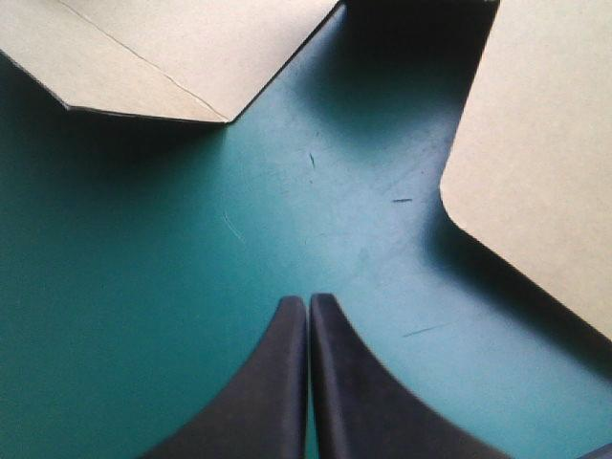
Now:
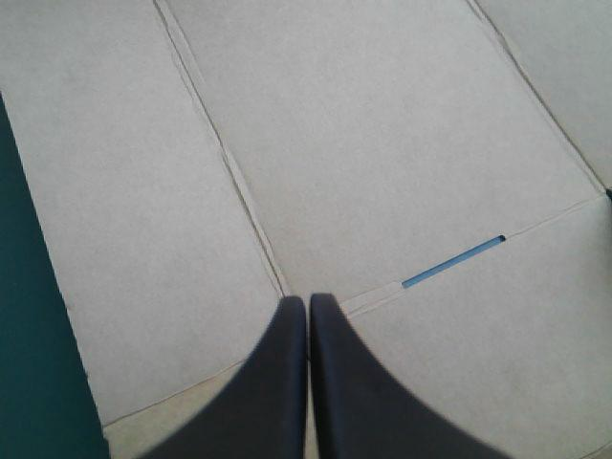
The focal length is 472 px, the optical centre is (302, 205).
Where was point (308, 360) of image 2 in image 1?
on the gripper
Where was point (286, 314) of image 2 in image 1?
on the gripper
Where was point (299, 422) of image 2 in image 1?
on the gripper
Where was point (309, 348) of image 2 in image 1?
on the gripper
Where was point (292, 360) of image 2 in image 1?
on the gripper
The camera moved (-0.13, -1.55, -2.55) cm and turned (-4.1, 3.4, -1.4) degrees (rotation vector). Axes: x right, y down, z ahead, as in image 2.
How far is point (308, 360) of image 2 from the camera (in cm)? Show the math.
Same point in image 1: it moves with the camera, so can't triangulate
Depth ≈ 9.9 cm
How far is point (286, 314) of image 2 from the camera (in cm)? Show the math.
Same point in image 1: it moves with the camera, so can't triangulate
Depth ≈ 10.4 cm
